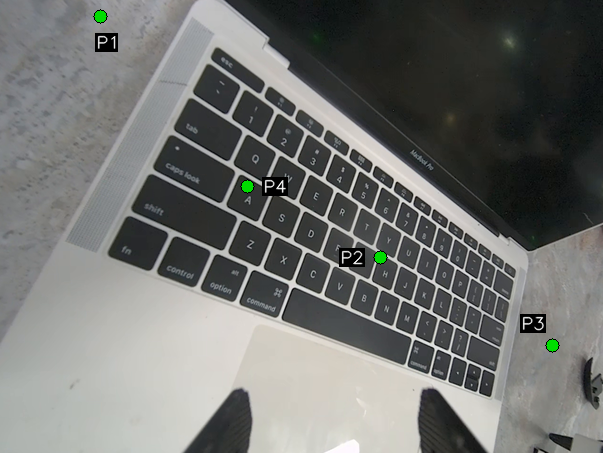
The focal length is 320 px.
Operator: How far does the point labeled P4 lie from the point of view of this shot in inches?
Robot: 6.3
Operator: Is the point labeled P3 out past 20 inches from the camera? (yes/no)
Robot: No
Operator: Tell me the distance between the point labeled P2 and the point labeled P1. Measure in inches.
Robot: 6.9
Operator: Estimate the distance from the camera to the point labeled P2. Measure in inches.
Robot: 7.6
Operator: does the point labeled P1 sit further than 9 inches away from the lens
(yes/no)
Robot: No
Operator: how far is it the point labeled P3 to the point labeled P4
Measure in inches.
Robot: 12.8
